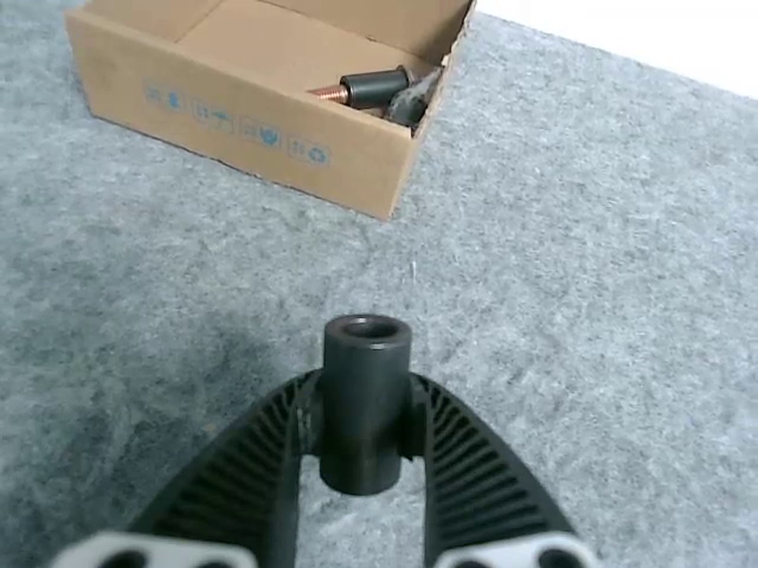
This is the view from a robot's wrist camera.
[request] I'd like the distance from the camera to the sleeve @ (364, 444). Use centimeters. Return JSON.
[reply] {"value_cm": 11.5}
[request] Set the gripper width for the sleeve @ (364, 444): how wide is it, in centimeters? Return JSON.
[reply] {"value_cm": 1.9}
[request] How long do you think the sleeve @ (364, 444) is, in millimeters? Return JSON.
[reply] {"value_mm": 40}
